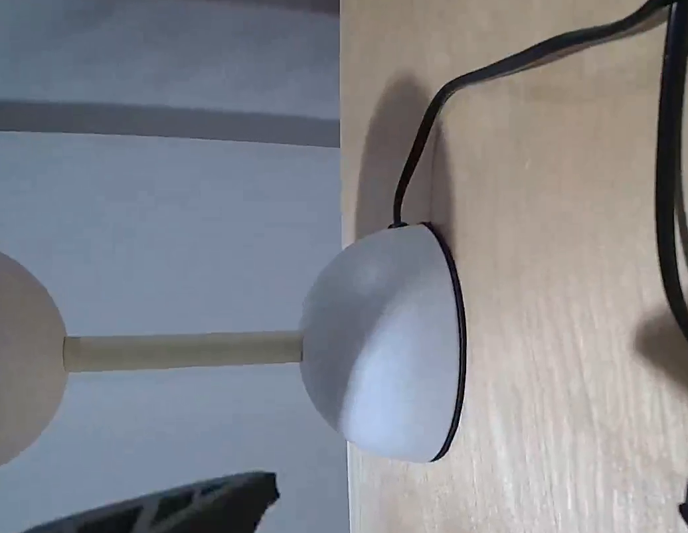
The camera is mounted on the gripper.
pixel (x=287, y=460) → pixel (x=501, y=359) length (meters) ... 1.51
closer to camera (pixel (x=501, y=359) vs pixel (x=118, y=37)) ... pixel (x=501, y=359)
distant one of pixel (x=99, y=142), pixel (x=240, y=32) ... pixel (x=240, y=32)
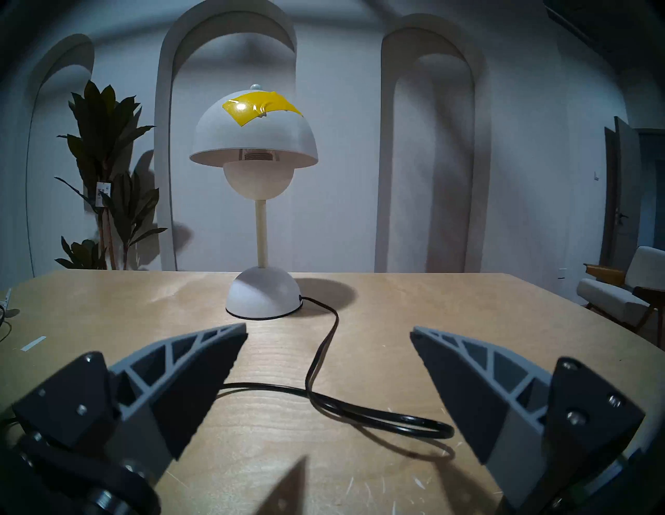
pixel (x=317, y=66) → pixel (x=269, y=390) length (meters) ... 1.86
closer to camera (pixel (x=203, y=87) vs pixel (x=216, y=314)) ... pixel (x=216, y=314)
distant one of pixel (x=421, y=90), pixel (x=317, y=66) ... pixel (x=421, y=90)
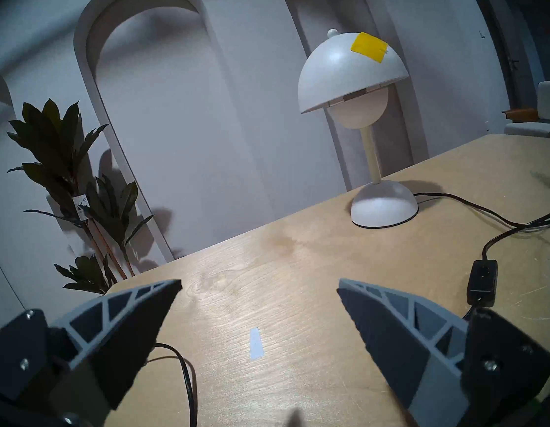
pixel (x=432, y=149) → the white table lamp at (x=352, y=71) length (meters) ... 2.23
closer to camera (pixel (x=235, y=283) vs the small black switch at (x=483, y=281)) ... small black switch at (x=483, y=281)
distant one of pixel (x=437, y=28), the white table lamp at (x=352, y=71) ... pixel (x=437, y=28)
